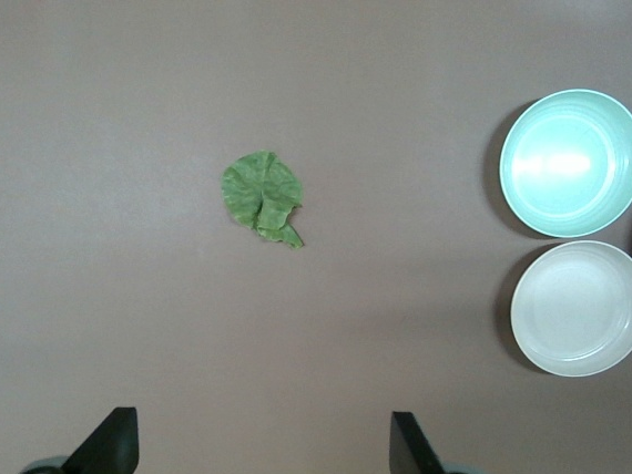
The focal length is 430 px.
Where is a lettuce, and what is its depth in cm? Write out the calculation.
Pixel: (262, 198)
Edge pixels: (260, 151), (262, 236)
Size in the image = √((262 - 260)² + (236 - 151)²) = 85 px
Physical size ≈ 12.0 cm
Depth = focal length × physical size / size in the image = 430 × 12.0 / 85 = 60.7 cm
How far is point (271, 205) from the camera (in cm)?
60.1
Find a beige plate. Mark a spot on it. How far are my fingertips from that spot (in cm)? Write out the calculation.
Where the fingertips would meet: at (264, 432), depth ≈ 16.4 cm
Beige plate: at (577, 308), depth ≈ 62.5 cm
Ahead = object depth - fingertip depth = 62.5 - 16.4 = 46.1 cm
Right of the fingertips ≈ 42.9 cm
Down from the fingertips ≈ -0.7 cm
Straight-line distance = √(ahead² + right² + down²) = √(46.1² + 42.9² + (-0.7)²) = 63.0 cm
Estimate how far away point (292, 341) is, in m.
0.641
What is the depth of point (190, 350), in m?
0.643
